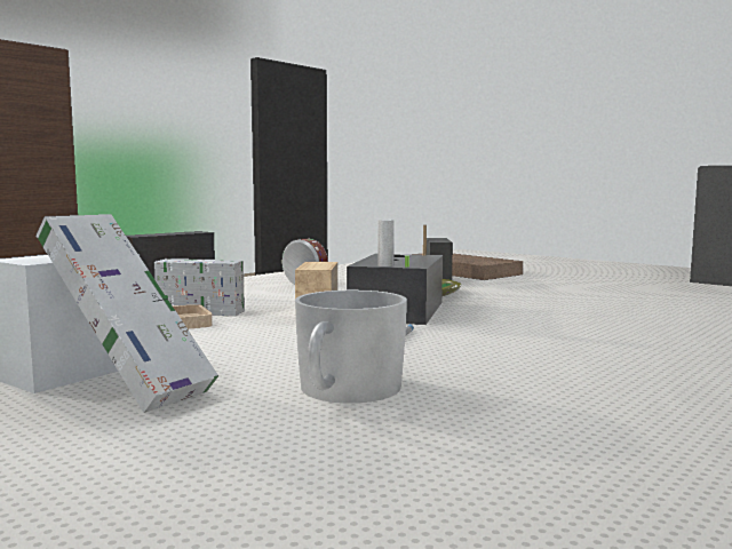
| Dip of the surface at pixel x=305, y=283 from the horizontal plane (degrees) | 90 |
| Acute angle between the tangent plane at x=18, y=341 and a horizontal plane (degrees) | 90 |
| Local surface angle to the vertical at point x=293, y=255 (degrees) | 0 |
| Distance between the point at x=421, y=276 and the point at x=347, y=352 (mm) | 327 |
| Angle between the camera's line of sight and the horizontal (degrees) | 8 |
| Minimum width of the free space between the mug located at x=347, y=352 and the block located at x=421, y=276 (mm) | 229 |
